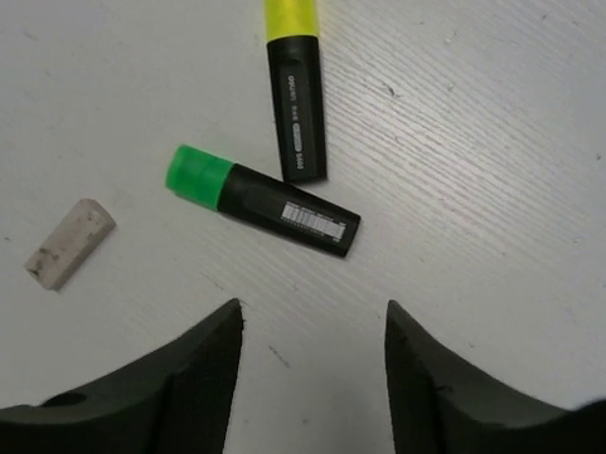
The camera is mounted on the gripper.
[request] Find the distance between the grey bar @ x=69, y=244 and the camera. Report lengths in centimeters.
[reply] 28.3 cm.
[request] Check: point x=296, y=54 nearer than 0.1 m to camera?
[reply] Nope.
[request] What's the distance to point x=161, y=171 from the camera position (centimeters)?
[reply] 28.5 cm.
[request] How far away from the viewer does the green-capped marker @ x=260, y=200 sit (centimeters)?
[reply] 25.9 cm.
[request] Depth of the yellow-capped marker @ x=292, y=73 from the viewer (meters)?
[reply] 0.258 m.
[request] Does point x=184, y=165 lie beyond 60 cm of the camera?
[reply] Nope.
